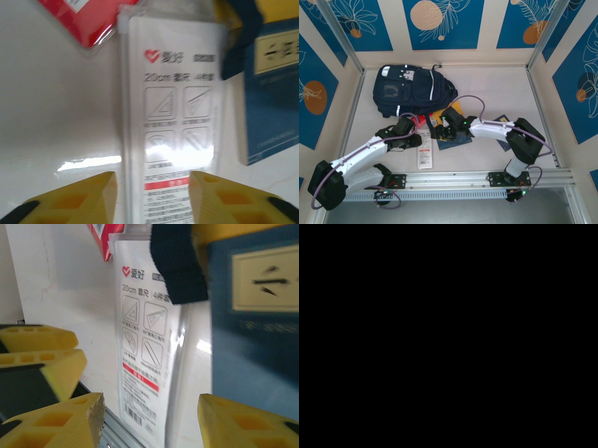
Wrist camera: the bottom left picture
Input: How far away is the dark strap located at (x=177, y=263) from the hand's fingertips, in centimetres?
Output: 7.8 centimetres
